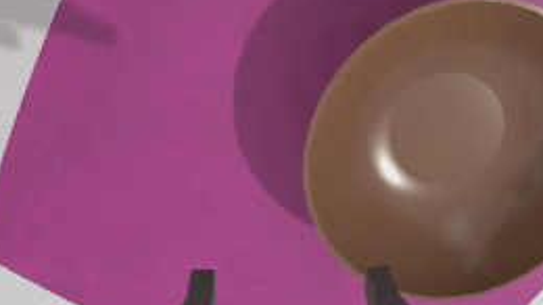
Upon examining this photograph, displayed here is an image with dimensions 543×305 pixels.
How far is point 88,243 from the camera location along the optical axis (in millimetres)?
372

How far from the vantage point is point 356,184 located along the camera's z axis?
1.076ft

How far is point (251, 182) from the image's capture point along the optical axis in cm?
34.8

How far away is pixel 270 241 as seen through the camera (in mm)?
367

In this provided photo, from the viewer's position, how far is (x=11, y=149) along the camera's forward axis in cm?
34.1

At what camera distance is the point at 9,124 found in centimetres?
33.4

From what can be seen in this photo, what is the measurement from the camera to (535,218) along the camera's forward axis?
0.321m

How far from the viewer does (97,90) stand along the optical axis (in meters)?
0.323
